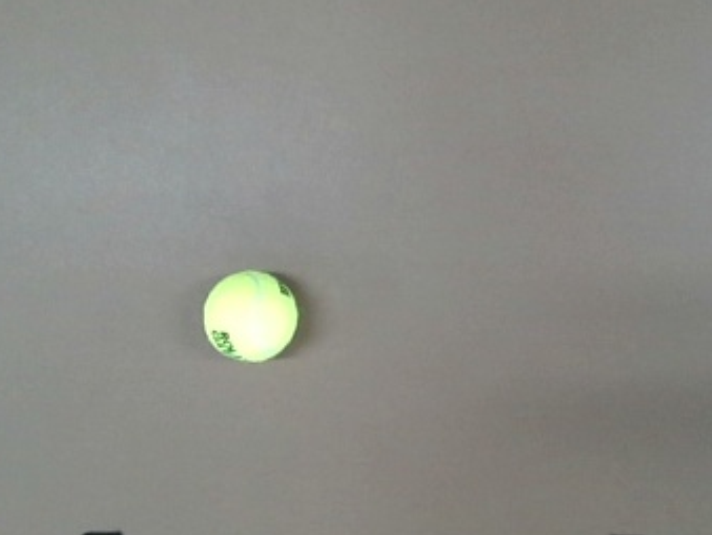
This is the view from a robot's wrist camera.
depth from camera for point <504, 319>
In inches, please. The camera is separated from point <504, 319> by 24.8 inches.
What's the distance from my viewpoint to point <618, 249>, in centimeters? The distance between the lens and point <618, 249> is 62.0 centimeters.
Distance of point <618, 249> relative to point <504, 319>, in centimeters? The 3D distance between point <504, 319> and point <618, 249> comes to 10.3 centimeters.
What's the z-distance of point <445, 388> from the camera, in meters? The z-distance from the camera to point <445, 388> is 0.639 meters.
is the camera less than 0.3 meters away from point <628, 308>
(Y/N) N
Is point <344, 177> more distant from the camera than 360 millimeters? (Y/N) Y
